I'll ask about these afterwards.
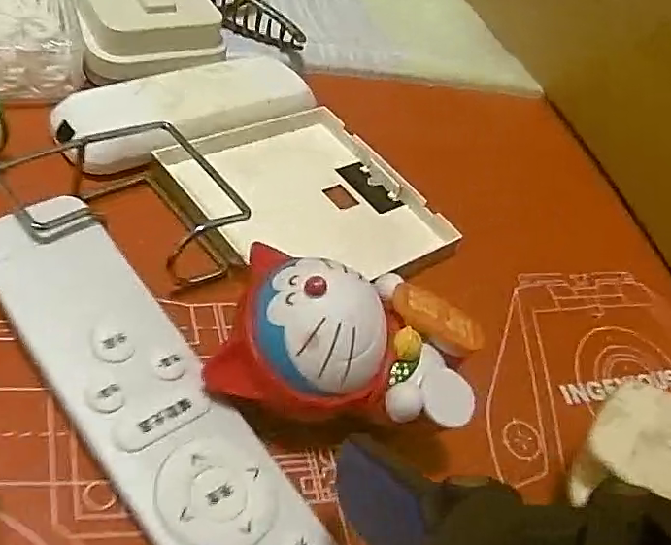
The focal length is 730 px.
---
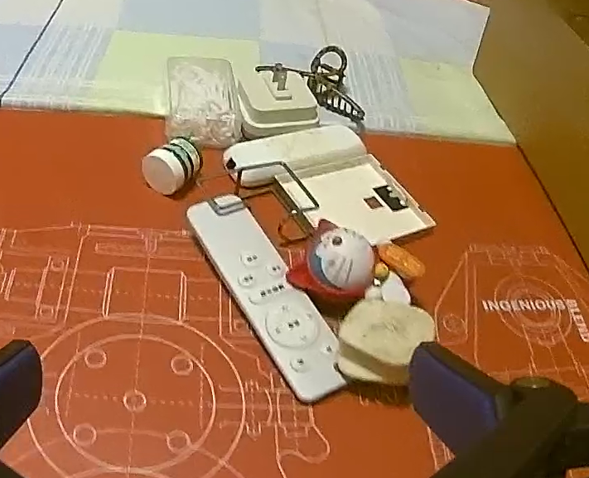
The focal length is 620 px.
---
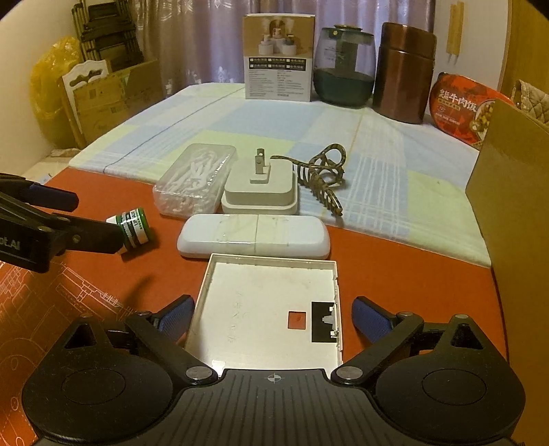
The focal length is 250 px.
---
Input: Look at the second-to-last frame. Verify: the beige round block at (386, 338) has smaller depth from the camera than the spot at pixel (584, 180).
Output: yes
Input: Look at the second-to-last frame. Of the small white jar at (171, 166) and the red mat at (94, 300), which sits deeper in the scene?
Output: small white jar
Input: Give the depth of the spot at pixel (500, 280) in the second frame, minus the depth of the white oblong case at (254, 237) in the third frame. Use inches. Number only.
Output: 9.4
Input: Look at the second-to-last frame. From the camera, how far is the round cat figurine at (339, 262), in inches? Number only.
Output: 13.8
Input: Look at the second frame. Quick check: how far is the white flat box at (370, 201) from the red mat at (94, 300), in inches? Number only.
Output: 8.3
